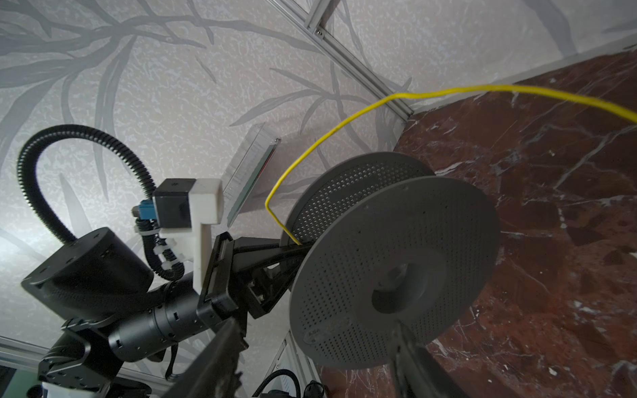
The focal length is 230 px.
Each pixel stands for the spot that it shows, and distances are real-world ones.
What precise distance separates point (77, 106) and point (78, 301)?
22.31 inches

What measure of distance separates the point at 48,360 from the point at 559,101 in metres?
0.709

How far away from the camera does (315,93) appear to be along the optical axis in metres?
0.687

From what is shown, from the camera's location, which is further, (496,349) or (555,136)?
(555,136)

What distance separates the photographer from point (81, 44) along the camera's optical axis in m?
0.498

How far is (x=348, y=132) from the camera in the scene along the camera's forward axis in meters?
0.736

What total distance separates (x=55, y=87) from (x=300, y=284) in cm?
72.2

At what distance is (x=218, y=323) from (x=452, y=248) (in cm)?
20.3

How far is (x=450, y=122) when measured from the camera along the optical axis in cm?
56.0

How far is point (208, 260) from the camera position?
19.8 cm

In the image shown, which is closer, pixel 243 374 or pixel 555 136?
pixel 555 136

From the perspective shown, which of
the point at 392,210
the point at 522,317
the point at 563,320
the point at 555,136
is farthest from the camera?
the point at 555,136

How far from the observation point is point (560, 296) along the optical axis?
0.893 ft

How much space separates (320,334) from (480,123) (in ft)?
1.666

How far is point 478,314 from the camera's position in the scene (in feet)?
1.083

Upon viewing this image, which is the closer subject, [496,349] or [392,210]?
[392,210]

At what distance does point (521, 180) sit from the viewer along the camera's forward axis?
0.366m

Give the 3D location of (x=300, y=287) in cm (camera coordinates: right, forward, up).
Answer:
(-1.4, 16.9, -6.1)

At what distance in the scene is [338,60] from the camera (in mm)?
676

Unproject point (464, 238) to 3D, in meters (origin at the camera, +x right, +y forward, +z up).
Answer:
(0.120, 0.193, -0.030)

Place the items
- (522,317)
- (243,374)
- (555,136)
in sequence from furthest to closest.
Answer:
(243,374), (555,136), (522,317)

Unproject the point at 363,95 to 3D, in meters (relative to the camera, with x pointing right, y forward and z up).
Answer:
(0.142, 0.738, 0.309)

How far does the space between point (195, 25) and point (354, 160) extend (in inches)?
24.10
